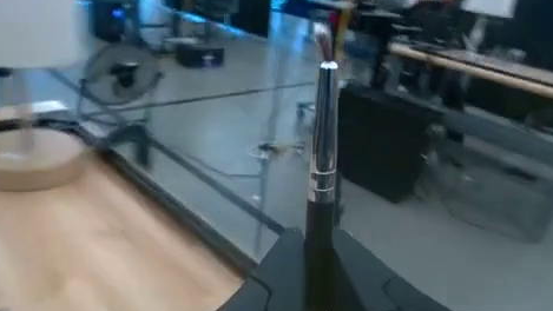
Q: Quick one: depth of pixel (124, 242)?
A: Maybe 45.4 cm.
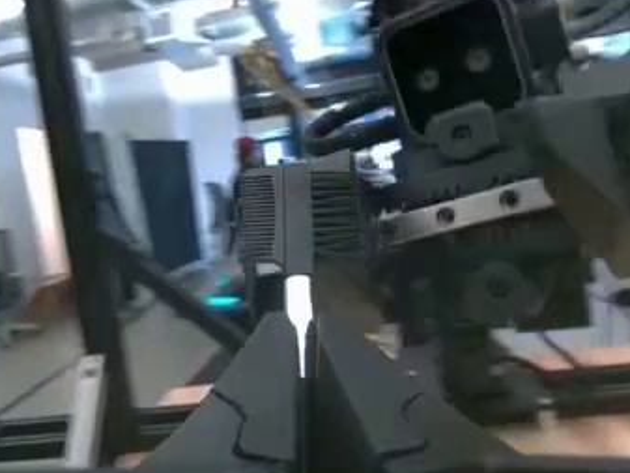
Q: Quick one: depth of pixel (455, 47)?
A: Maybe 22.9 cm.
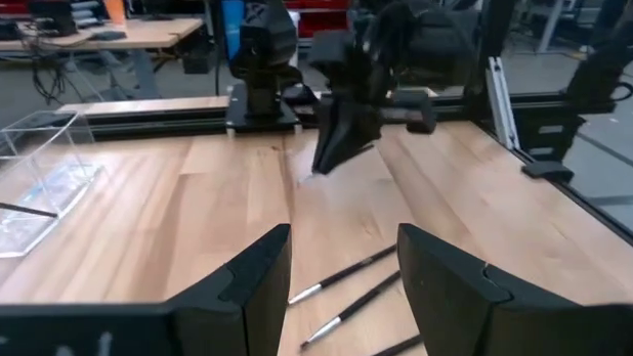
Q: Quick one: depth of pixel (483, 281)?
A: Maybe 6.6 cm.
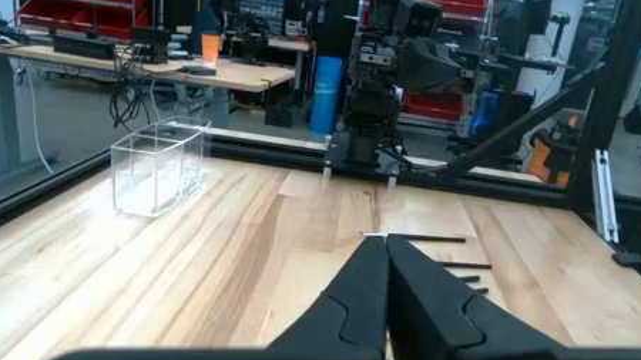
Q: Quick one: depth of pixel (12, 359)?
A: Maybe 32.4 cm.
